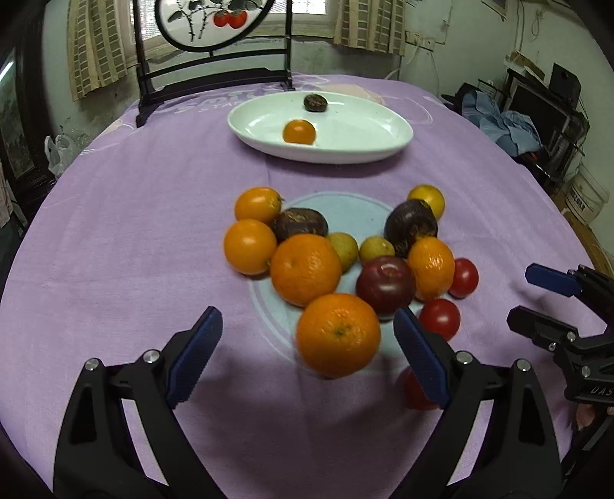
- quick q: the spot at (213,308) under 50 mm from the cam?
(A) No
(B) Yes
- A
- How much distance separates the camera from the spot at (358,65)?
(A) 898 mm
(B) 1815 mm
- A
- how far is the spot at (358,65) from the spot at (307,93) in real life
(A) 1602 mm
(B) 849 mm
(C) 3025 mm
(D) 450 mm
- B
